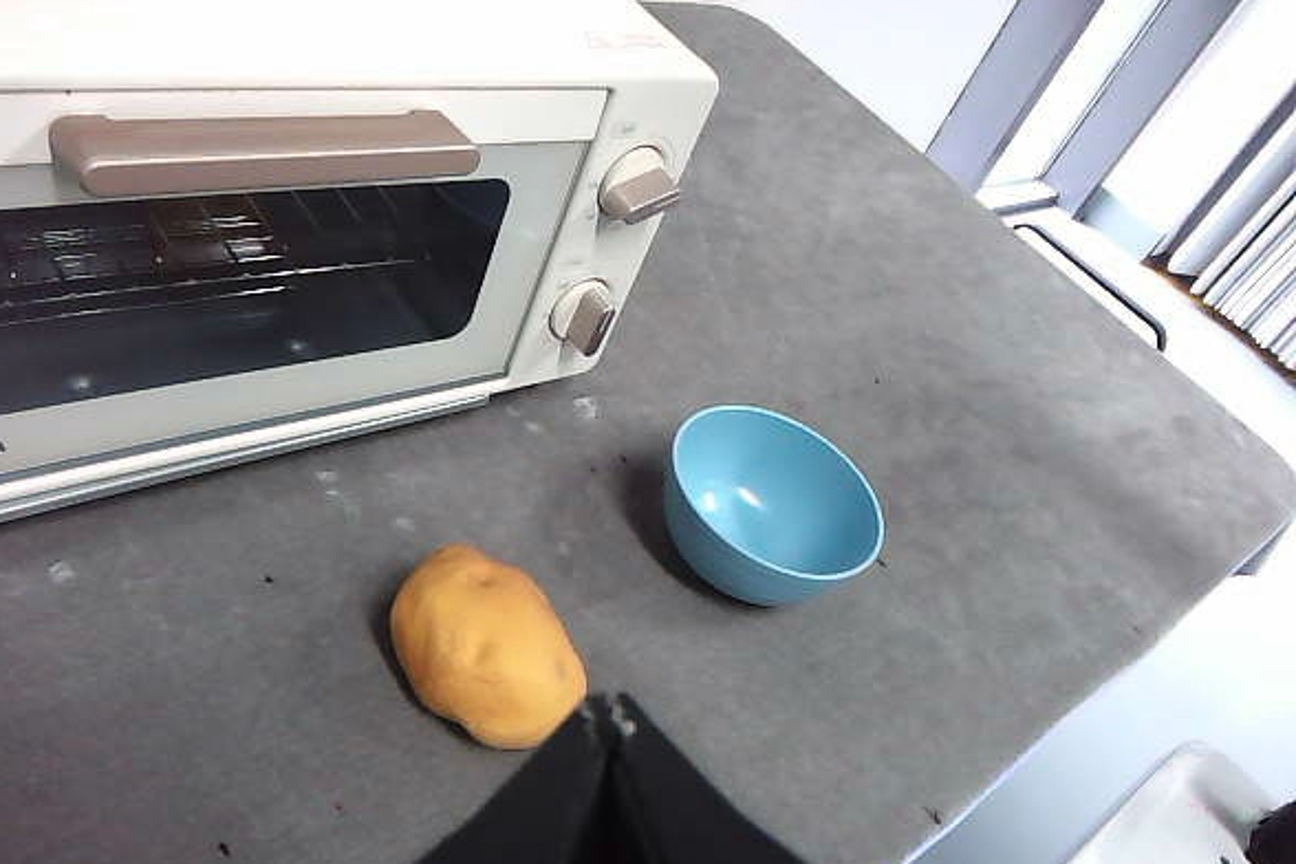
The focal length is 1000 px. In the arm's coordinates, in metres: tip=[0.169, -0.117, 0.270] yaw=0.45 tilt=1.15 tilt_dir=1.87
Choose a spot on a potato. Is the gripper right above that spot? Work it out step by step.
Potato: pixel (486, 644)
Going straight down, the gripper lands: below the picture
Offset right in the picture ~ 0.020 m
Offset up in the picture ~ 0.182 m
Picture right, in the arm's axes = (cos(yaw), sin(yaw)) = (cos(0.45), sin(0.45)) = (0.900, 0.435)
Picture up, in the arm's axes = (-sin(yaw), cos(yaw)) = (-0.435, 0.900)
Move = offset right * picture right + offset up * picture up = 0.020 * (0.900, 0.435) + 0.182 * (-0.435, 0.900) = (-0.061, 0.172) m
Goal = tip + move = (0.169, -0.117) + (-0.061, 0.172) = (0.108, 0.055) m
Length of the move = sqrt((-0.061)**2 + 0.172**2) = 0.182 m
Lined up (within 0.02 m)? 0.182 >= 0.02, so no
